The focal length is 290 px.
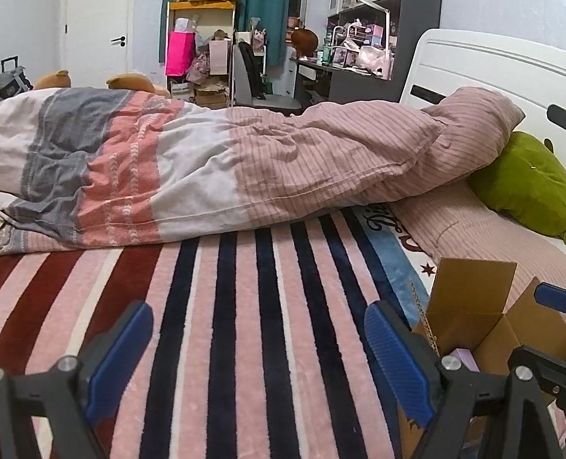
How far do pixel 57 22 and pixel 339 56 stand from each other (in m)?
2.936

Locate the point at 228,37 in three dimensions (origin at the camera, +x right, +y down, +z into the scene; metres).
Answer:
(-0.461, -1.751, 2.192)

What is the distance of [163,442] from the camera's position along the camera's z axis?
0.735 feet

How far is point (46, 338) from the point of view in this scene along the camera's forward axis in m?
0.277

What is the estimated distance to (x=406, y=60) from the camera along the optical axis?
3.990 feet

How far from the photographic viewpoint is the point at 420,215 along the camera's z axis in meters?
0.596

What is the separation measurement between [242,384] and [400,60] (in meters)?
1.540

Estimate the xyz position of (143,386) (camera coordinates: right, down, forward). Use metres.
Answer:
(-0.158, 0.186, 0.274)

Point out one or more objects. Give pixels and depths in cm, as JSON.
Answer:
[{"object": "striped blanket", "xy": [214, 329], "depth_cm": 36.6}]

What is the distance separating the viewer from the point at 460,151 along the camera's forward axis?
1.709ft

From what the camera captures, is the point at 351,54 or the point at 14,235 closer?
the point at 14,235

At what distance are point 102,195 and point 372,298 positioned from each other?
50.1 centimetres

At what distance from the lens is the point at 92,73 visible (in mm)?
2237

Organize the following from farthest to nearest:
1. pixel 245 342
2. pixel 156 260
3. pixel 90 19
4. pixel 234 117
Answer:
pixel 90 19 → pixel 234 117 → pixel 156 260 → pixel 245 342

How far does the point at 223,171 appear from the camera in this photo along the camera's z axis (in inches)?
20.27

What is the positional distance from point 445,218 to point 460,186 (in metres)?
0.179

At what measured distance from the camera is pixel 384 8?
1315 mm

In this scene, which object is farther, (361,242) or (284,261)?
(361,242)
